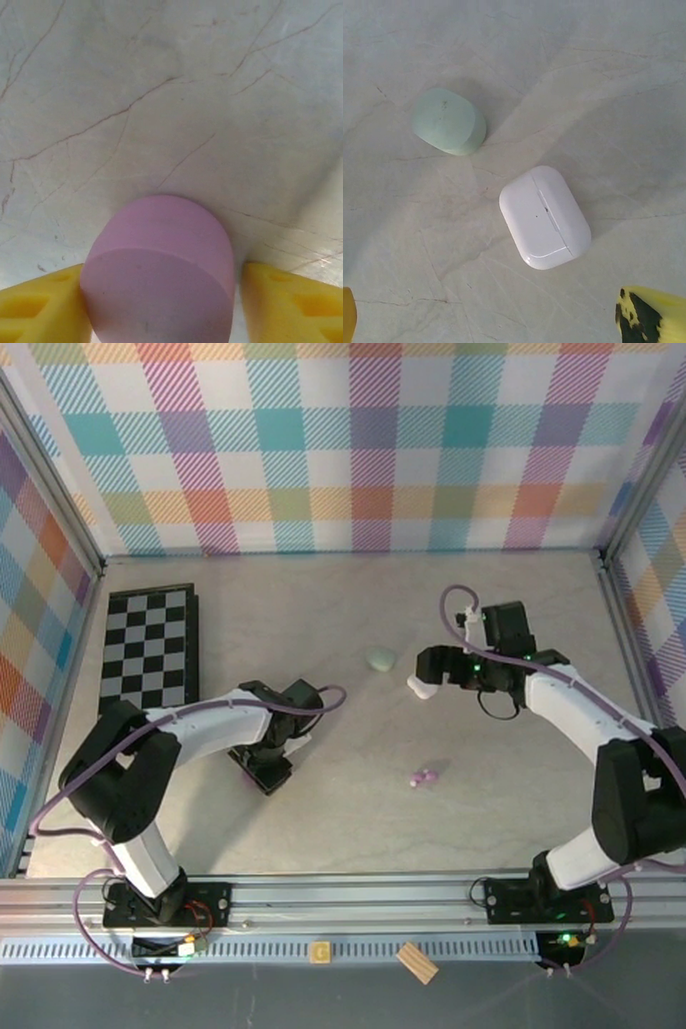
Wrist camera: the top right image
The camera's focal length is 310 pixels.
Question: Edge to edge, how wide is the white case seen at (x=545, y=218), in m? Reply in plain English.
Answer: In reality, the white case seen at (x=545, y=218) is 0.043 m wide.

Question: Edge to edge, how wide is the mint case seen at (x=448, y=121), in m? Reply in plain English.
Answer: In reality, the mint case seen at (x=448, y=121) is 0.040 m wide.

Question: How long do you think the mint case seen at (x=448, y=121) is, in m? Reply in plain English.
Answer: Tip to tip, the mint case seen at (x=448, y=121) measures about 0.061 m.

